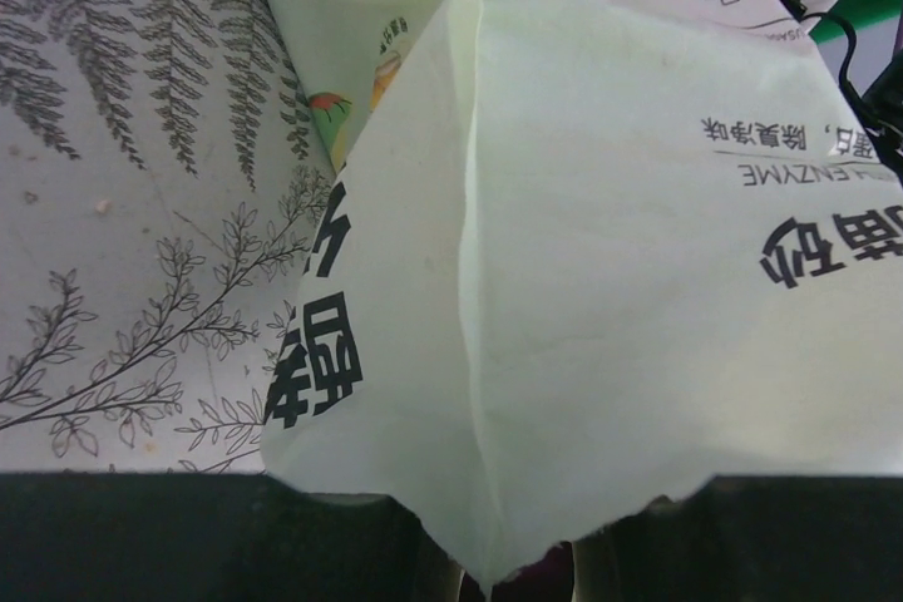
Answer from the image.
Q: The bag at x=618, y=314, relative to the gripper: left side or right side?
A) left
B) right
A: B
